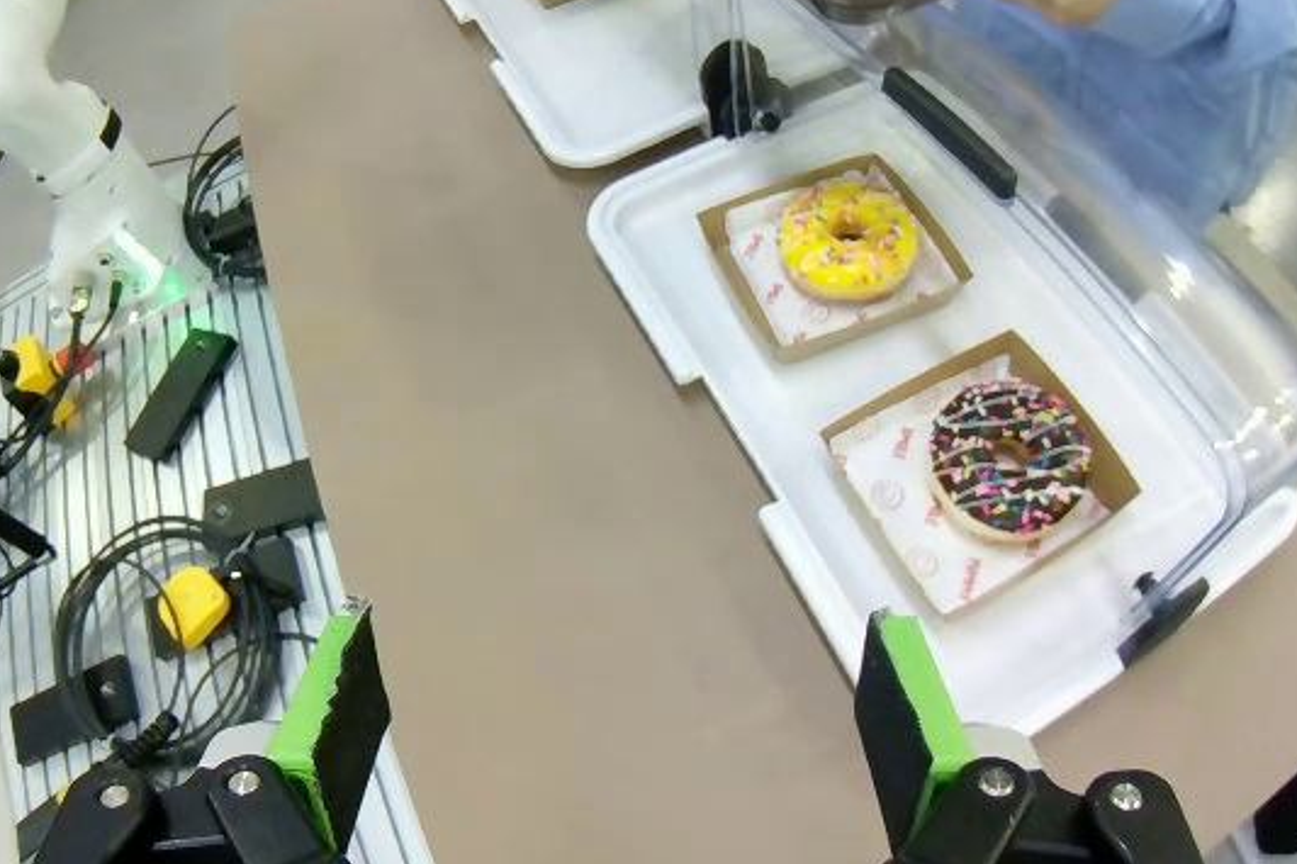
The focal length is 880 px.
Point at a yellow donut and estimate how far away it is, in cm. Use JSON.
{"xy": [848, 234], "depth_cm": 55.7}
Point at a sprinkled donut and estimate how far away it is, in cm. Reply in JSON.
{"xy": [1008, 453], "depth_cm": 43.4}
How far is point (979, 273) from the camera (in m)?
0.542
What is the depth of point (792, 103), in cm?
62.3
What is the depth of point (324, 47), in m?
0.883
